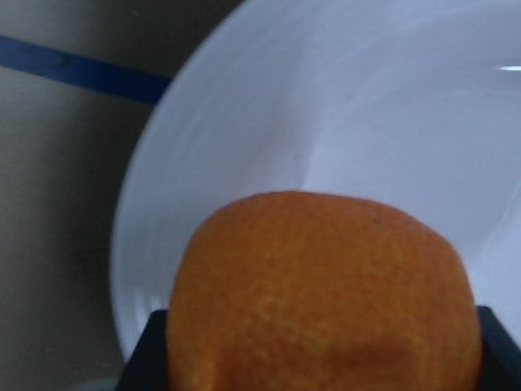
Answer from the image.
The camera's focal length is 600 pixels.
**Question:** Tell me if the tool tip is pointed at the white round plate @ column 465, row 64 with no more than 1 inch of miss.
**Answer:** No.

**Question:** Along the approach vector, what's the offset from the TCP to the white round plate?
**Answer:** 0.9 inches.

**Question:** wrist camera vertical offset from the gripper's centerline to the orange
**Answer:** Up: 1.0 inches.

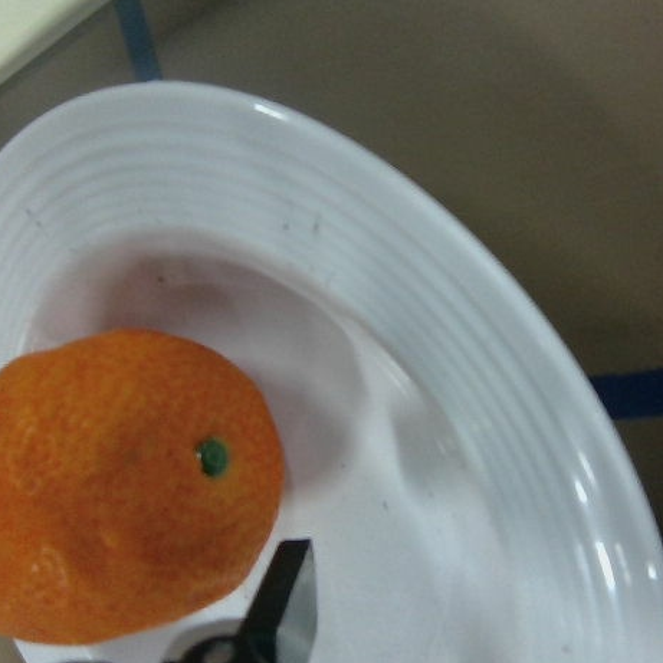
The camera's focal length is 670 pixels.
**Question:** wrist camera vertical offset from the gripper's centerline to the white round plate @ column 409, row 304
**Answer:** Up: 2.6 inches.

